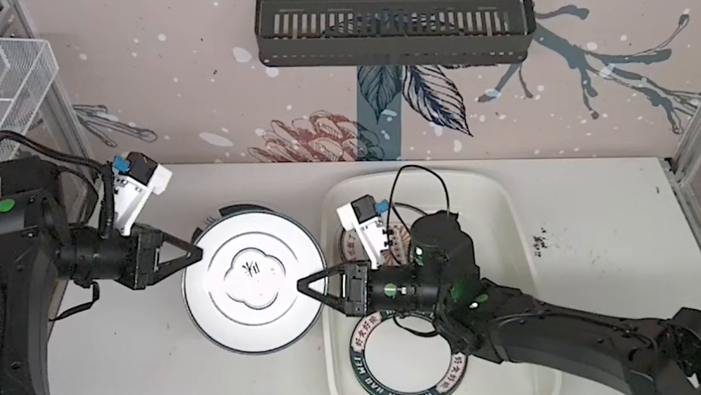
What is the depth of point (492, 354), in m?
0.68
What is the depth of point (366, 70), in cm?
111.9
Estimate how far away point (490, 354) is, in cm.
67.9
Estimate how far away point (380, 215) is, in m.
0.78
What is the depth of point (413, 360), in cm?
94.8
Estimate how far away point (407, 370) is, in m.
0.94
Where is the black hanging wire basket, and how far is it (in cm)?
(301, 23), 95.5 cm
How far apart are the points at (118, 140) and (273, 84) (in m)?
0.35
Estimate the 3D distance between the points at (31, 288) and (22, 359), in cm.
7.3
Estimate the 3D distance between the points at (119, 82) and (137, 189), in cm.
50.1
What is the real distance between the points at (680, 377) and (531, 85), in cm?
75.6
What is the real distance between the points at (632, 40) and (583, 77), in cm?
10.0
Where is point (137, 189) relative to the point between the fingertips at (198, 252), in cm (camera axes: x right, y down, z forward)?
-5.3, -7.4, -6.8
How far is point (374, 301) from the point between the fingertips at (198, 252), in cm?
22.4
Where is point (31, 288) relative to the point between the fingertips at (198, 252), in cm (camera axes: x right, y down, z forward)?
-7.9, 1.8, -24.8
